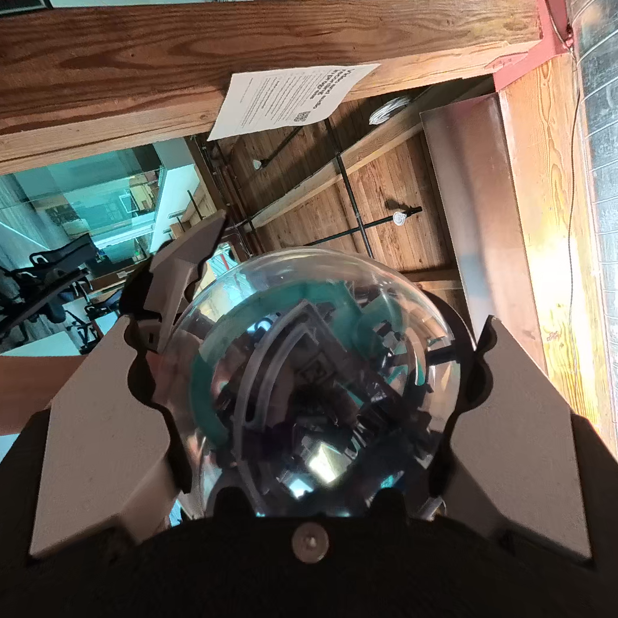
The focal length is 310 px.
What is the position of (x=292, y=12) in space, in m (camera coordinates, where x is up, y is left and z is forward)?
(0.707, 0.040, 0.791)

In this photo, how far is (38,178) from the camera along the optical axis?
4541 mm

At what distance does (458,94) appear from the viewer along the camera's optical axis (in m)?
1.951

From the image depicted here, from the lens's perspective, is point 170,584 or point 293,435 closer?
point 170,584

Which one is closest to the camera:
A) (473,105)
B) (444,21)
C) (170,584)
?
(170,584)

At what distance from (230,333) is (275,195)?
4.948 metres

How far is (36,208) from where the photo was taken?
487.1 centimetres

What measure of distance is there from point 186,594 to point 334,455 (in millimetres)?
75

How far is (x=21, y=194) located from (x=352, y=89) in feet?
18.870

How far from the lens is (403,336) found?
0.128 metres

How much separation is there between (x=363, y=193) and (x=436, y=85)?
127.3 cm

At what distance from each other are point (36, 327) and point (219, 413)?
459.9 cm

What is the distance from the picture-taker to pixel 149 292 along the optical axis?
0.614ft

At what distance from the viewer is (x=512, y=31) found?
3.973ft

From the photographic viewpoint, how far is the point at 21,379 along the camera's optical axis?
23.1 cm

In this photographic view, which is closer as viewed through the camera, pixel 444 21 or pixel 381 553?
pixel 381 553

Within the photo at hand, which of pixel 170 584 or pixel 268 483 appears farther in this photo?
pixel 268 483

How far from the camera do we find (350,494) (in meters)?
0.106

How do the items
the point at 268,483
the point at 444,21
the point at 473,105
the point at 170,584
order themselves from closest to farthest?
the point at 170,584
the point at 268,483
the point at 444,21
the point at 473,105

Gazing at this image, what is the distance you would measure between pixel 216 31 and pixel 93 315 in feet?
14.989

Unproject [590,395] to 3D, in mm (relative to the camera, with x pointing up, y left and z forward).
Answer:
(-496, -1577, 1694)

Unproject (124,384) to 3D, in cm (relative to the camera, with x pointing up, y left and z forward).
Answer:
(-2.1, 5.1, 8.3)

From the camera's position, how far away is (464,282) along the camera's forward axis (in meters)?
1.444
